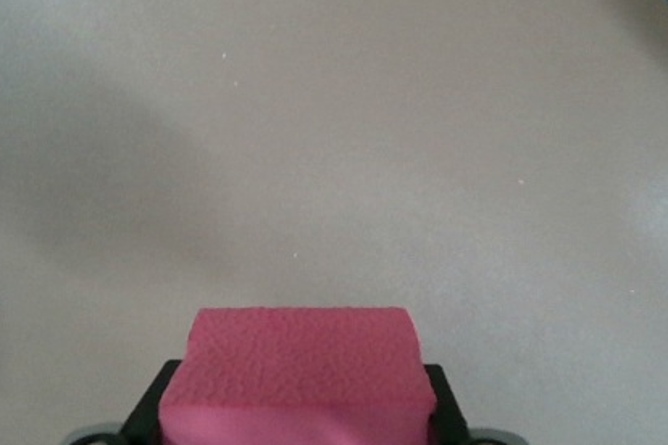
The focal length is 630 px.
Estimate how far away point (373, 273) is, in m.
0.338
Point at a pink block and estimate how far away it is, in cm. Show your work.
Position in the image: (296, 410)
Opposite edges: (163, 433), (426, 433)
Apparent size = 426 − 163 = 263 px
Physical size ≈ 5.3 cm
Distance = focal length × physical size ÷ apparent size = 630 × 5.3 ÷ 263 = 12.7 cm
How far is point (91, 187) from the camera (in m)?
0.306
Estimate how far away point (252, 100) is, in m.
0.318
